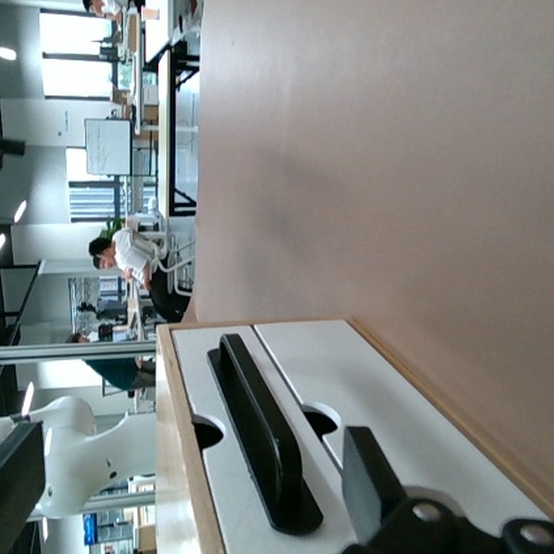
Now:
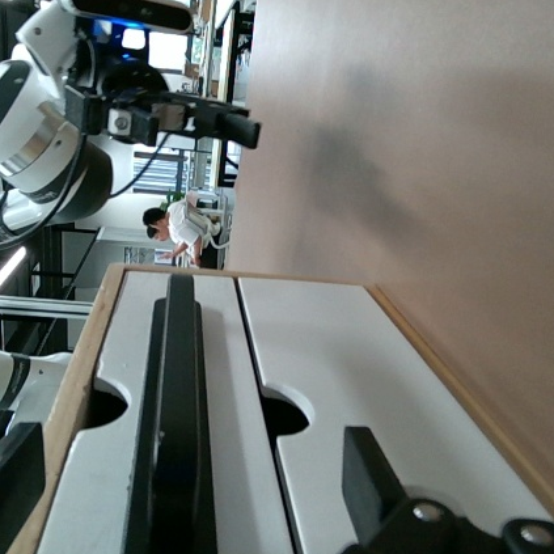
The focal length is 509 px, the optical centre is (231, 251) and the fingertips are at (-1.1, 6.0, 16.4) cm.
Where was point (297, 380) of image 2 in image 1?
[323, 398]
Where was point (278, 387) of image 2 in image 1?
[311, 404]
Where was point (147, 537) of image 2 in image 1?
[277, 499]
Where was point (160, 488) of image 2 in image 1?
[285, 469]
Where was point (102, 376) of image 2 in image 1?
[197, 413]
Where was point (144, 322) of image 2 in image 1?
[205, 370]
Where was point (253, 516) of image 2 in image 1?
[326, 482]
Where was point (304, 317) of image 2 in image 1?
[311, 351]
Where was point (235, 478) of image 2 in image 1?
[308, 463]
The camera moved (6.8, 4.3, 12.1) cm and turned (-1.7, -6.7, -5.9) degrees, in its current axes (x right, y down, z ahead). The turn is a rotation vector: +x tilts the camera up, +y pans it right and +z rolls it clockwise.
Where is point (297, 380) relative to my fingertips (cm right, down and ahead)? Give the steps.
Same point in image 1: (323, 398)
Lens distortion: small
Corrected for the turn = (323, 398) rotated by (1.7, 6.7, 5.9) degrees = (370, 397)
Disparity in x = 370 - 297 = 73 px
Pixels from centre = 370 - 231 = 139 px
Depth = (focal length * move right - pixels from centre * move ahead) / disparity = (509 * 6.8 - 139 * 12.1) / 73 = (3461.2 - 1681.9) / 73 = 1779.3 / 73 = 24.4 cm
Right of the camera = (x - centre x) * depth / focal length = (297 - 231) * 24.4 / 509 = 3.2 cm
Down from the camera = (y - centre y) * depth / focal length = (380 - 251) * 24.4 / 509 = 6.2 cm
Offset = (right, down, depth) - fingertips = (3.2, 6.2, 24.4) - (-1.1, 6.0, 16.4) = (4.3, 0.2, 8.0) cm
Is that point where the fingertips would close? no
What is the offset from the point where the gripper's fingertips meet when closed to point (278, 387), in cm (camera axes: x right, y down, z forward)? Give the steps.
Same point in image 1: (311, 404)
Lens distortion: small
Corrected for the turn = (311, 404) rotated by (1.7, 6.7, 5.9) degrees = (356, 402)
Disparity in x = 356 - 278 = 78 px
Pixels from centre = 356 - 231 = 125 px
Depth = (focal length * move right - pixels from centre * move ahead) / disparity = (509 * 6.8 - 125 * 12.1) / 78 = (3461.2 - 1512.5) / 78 = 1948.7 / 78 = 25.0 cm
Right of the camera = (x - centre x) * depth / focal length = (278 - 231) * 25.0 / 509 = 2.3 cm
Down from the camera = (y - centre y) * depth / focal length = (387 - 251) * 25.0 / 509 = 6.7 cm
Offset = (right, down, depth) - fingertips = (2.3, 6.7, 25.0) - (-1.1, 6.0, 16.4) = (3.4, 0.7, 8.6) cm
Is that point where the fingertips would close? no
